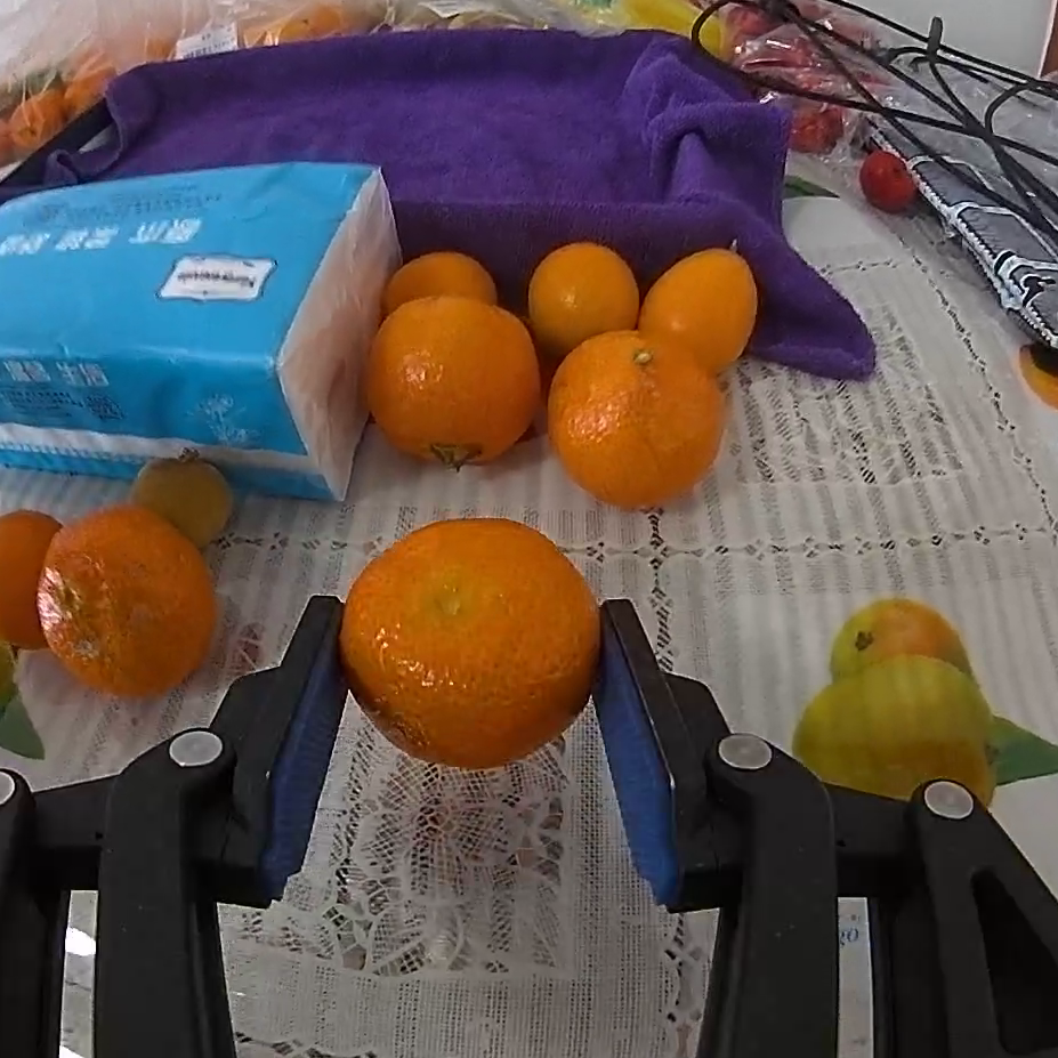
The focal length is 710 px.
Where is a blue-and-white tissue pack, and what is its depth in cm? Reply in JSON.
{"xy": [104, 329], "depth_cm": 14.8}
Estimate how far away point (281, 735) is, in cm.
7.7
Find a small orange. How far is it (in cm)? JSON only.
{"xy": [471, 638], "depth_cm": 9.7}
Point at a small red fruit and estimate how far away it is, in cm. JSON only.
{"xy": [890, 190], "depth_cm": 25.7}
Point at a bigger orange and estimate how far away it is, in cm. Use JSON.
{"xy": [123, 587], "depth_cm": 13.0}
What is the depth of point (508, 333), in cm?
17.1
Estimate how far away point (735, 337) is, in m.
0.184
